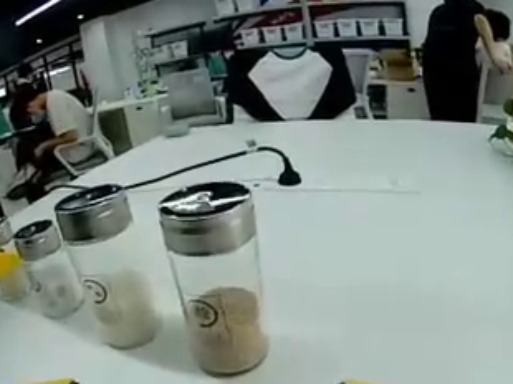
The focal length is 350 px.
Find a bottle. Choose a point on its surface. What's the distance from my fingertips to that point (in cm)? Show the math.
Where the fingertips would meet: at (235, 372), depth ≈ 12.8 cm
Bottle: at (207, 217), depth ≈ 17.3 cm
Forward = object depth - fingertip depth = 17.3 - 12.8 = 4.5 cm
Right of the fingertips ≈ -1.1 cm
Down from the fingertips ≈ -6.1 cm
Distance = sqrt(forward^2 + right^2 + down^2) = sqrt(4.5^2 + (-1.1)^2 + (-6.1)^2) = 7.7 cm
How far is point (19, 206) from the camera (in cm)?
215.5
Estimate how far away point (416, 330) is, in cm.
22.1
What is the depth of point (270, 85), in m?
1.201
